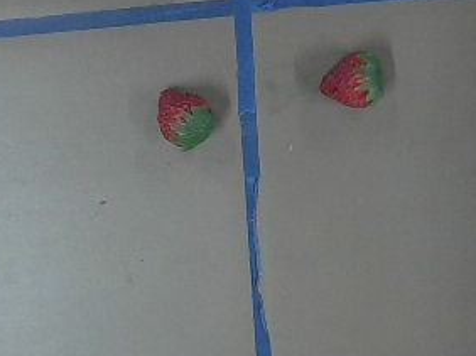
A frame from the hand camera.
Operator: How far from the camera would you say the strawberry at [353, 81] is, in inches? Roughly is fine.
Robot: 17 inches.
Operator: Could a parallel gripper set to 3 inches close around the strawberry at [353, 81]? (yes/no)
Robot: Yes.
